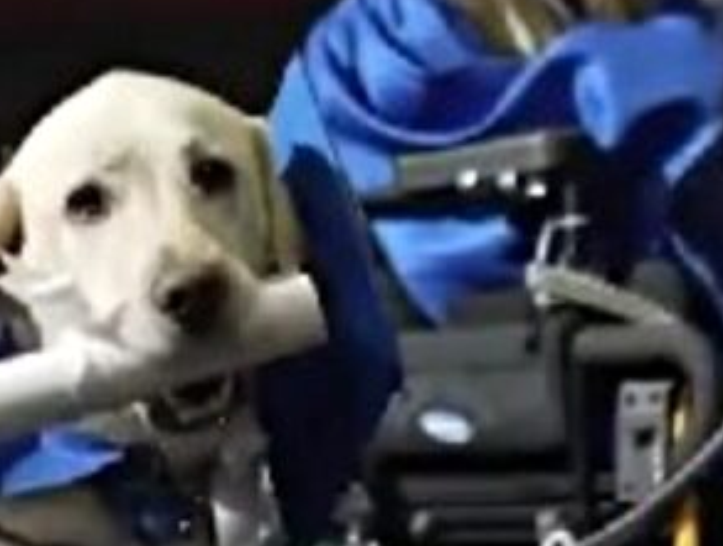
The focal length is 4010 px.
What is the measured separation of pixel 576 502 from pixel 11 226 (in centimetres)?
146

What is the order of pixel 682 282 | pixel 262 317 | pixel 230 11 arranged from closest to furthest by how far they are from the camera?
pixel 262 317
pixel 682 282
pixel 230 11

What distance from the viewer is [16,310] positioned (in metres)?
5.12

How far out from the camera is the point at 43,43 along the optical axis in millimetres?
11177

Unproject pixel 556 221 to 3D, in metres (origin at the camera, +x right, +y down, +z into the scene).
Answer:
(0.31, -0.08, 6.38)

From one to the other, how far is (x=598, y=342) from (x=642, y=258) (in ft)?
0.96

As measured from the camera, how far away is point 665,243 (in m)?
6.44

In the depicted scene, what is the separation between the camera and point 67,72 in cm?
1091

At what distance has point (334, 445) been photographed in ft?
17.5

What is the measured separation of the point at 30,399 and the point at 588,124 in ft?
5.77

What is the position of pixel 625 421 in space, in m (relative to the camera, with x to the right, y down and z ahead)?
(0.41, 0.23, 6.21)

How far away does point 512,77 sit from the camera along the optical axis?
21.6 ft

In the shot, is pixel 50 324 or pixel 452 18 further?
pixel 452 18

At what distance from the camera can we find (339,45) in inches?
267

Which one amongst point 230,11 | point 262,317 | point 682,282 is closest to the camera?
point 262,317

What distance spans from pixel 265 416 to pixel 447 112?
1498mm

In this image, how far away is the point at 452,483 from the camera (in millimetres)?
6589

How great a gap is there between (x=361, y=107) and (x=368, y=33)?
0.13 m

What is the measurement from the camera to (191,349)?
190 inches

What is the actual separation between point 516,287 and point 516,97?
1.01ft

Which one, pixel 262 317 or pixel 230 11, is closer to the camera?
pixel 262 317

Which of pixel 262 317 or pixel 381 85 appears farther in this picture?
pixel 381 85

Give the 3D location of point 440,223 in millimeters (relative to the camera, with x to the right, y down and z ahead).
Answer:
(131, -82, 6635)
